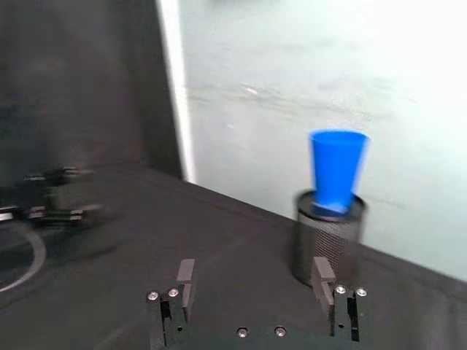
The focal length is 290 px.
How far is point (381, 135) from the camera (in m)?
0.607
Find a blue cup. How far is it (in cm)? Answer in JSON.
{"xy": [338, 149], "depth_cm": 30.5}
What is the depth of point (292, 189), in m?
0.822
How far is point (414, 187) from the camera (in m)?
0.593
